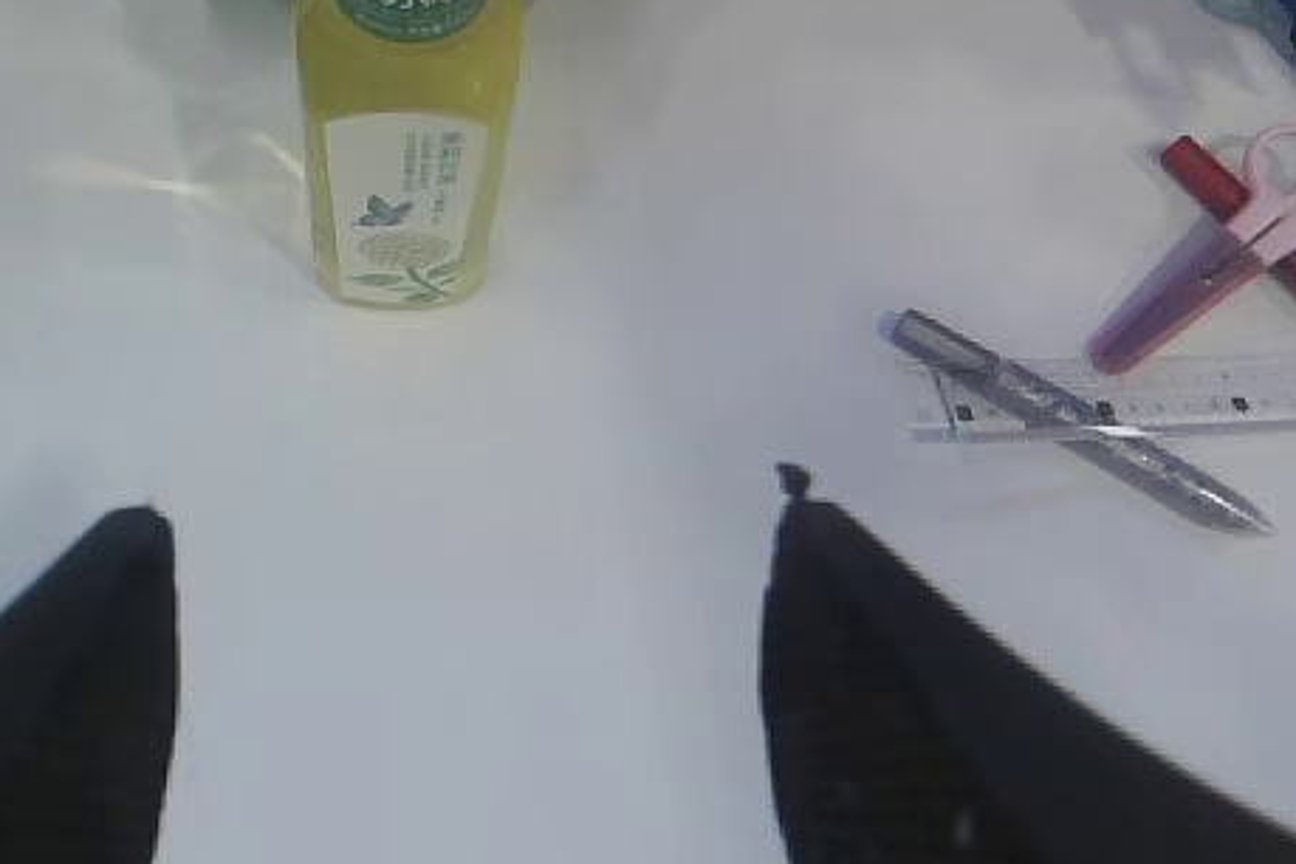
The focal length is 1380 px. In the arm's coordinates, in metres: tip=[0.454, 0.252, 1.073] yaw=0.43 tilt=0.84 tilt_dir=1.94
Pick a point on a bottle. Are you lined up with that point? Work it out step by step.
Bottle: pixel (410, 32)
Going straight down, the gripper lands at: (376, 839)
Offset right in the picture ≈ -0.001 m
Offset up in the picture ≈ 0.172 m
Picture right, in the arm's axes = (cos(yaw), sin(yaw)) = (cos(0.43), sin(0.43)) = (0.909, 0.417)
Picture up, in the arm's axes = (-sin(yaw), cos(yaw)) = (-0.417, 0.909)
Move = offset right × picture right + offset up × picture up = -0.001 × (0.909, 0.417) + 0.172 × (-0.417, 0.909) = (-0.073, 0.156) m
Target = tip + move = (0.454, 0.252) + (-0.073, 0.156) = (0.381, 0.408) m
Distance to move = √((-0.073)² + 0.156²) = 0.172 m
Lined up (within 0.02 m)? 0.172 ≥ 0.02, so no
